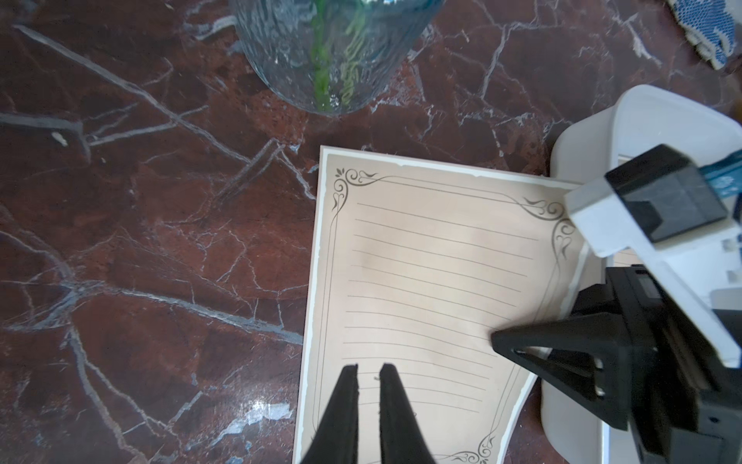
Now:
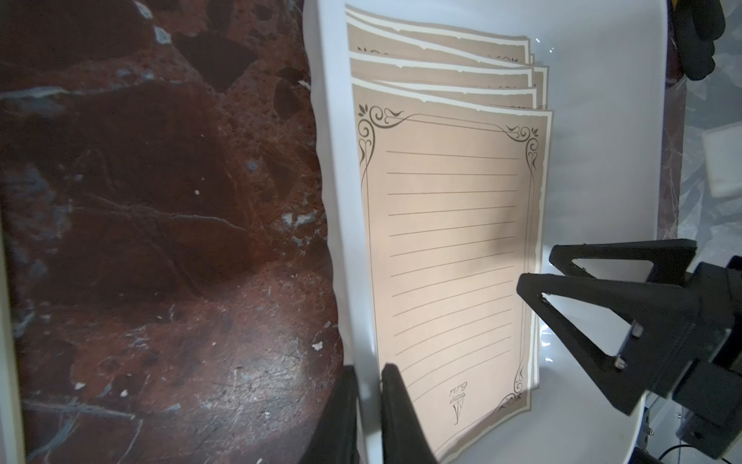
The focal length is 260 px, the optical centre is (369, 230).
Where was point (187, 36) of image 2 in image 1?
[508, 153]
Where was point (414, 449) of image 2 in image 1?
on the gripper
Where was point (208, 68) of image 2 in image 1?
[512, 166]
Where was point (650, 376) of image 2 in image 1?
moved
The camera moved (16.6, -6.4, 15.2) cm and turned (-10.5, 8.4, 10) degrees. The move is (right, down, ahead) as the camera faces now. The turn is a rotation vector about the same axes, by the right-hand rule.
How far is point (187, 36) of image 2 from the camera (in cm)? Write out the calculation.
In image 1: (508, 153)
Lens distortion: small, but non-square pixels can throw off triangulation
Estimated depth: about 11.4 cm
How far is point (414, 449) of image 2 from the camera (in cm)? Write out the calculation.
In image 1: it moves with the camera, so can't triangulate
Estimated depth: about 6.0 cm
